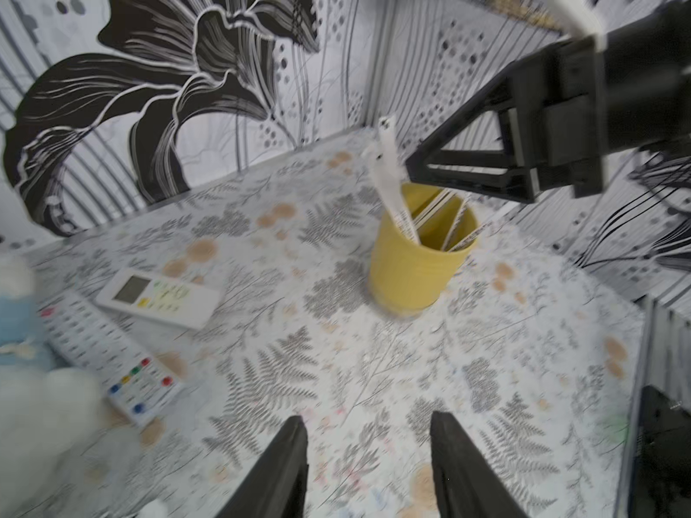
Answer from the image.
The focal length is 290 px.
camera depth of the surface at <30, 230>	41.9 cm
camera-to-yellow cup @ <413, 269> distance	32.2 cm
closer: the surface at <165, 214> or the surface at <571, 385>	the surface at <571, 385>
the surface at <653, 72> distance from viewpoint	12.1 cm
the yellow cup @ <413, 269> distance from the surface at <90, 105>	44.4 cm
